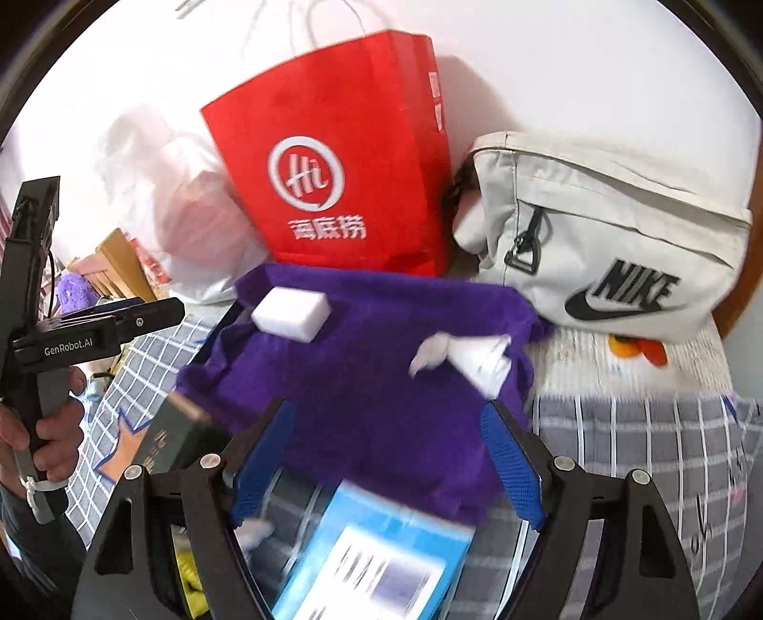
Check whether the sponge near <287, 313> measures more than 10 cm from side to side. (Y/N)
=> N
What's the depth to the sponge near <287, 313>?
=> 30.5 cm
